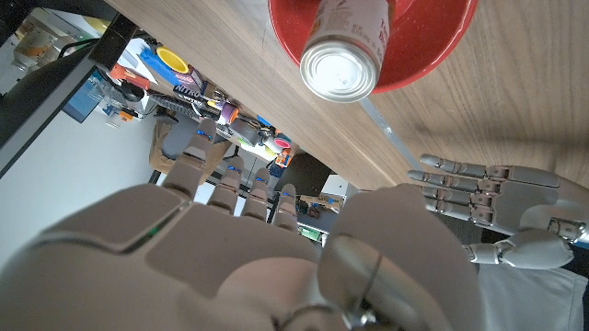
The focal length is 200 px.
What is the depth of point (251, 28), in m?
0.28
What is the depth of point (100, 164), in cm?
161.2
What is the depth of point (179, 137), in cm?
153.0
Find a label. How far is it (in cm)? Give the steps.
Location: (354, 12)
Opposite edges: (317, 12), (388, 36)
Apparent size = sqrt((388 - 317)^2 + (36 - 12)^2) = 75 px
True size ≈ 5.7 cm
Depth = focal length * true size / apparent size = 200 * 5.7 / 75 = 15.2 cm
